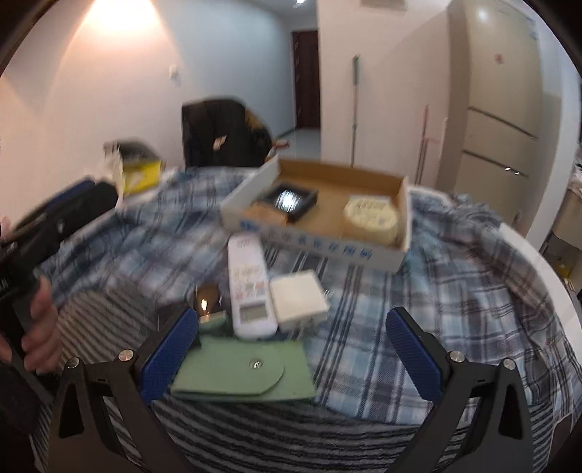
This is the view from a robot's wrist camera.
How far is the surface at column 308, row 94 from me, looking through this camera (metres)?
That's 3.538 metres.

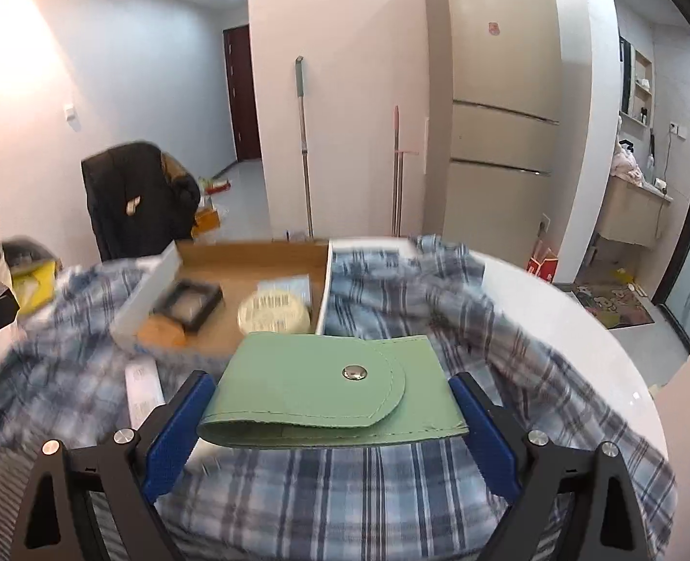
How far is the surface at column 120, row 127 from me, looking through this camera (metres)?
That's 1.612 metres.

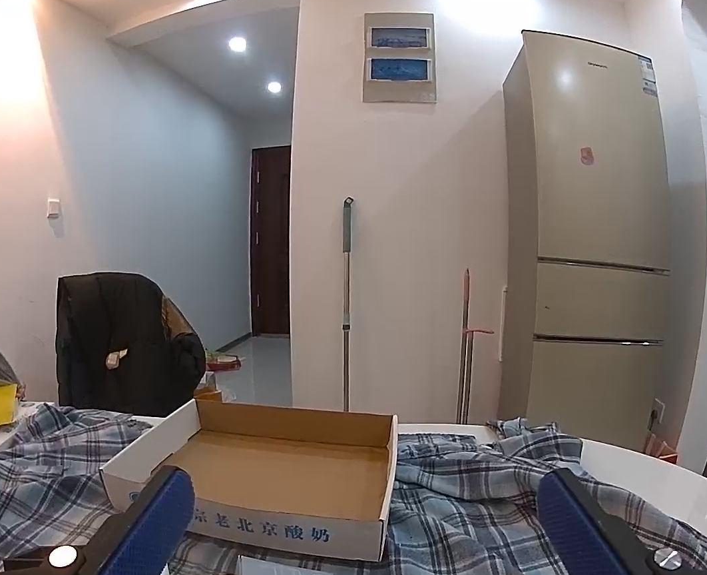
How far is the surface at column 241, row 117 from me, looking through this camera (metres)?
That's 4.141 metres.

